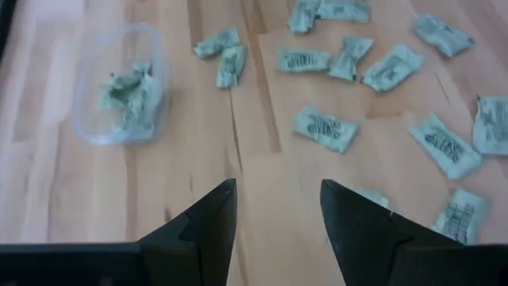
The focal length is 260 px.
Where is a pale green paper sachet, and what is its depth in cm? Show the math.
Location: (457, 159)
Endpoints: (433, 157), (457, 136)
Apparent span = sqrt((457 - 433)^2 + (157 - 136)^2) = 32 px
Real span ≈ 2.9 cm
Distance = focal length * real span / apparent span = 260 * 2.9 / 32 = 23.6 cm
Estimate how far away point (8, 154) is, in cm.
33.3
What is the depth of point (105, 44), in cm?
36.9
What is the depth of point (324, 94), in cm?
27.2
